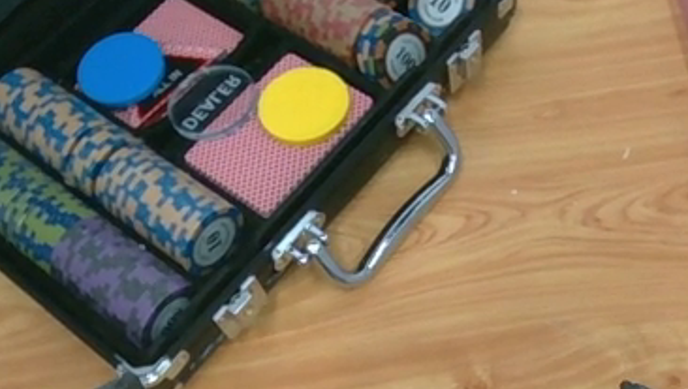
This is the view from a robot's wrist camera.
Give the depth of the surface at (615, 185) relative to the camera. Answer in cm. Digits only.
42.5
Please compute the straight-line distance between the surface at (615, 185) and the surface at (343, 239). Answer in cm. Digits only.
14.6
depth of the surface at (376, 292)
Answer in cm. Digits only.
41.2
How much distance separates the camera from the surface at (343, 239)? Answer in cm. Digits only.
43.1
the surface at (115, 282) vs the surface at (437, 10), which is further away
surface at (437, 10)
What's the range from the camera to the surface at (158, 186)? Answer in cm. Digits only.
40.4
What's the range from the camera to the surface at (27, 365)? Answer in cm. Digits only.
41.8
